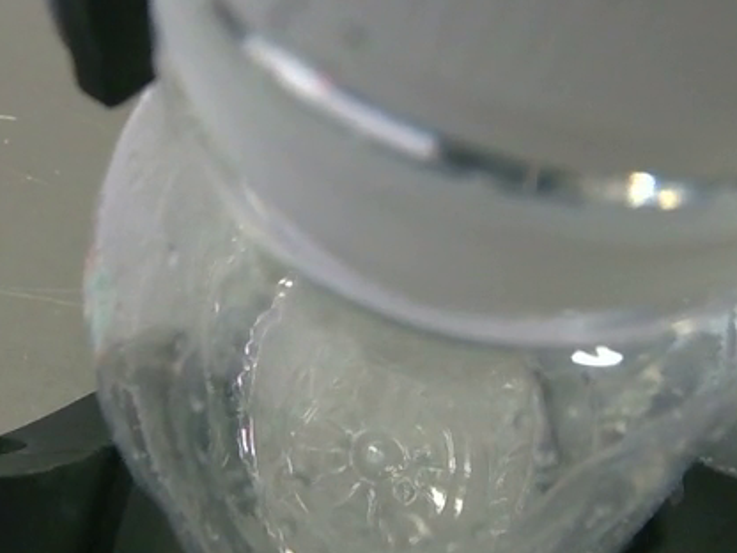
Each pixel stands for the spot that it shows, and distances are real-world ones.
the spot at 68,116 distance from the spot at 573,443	23.9 inches
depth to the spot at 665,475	2.3 inches
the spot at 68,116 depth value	23.1 inches
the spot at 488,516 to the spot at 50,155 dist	22.8 inches
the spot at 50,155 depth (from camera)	22.4 inches
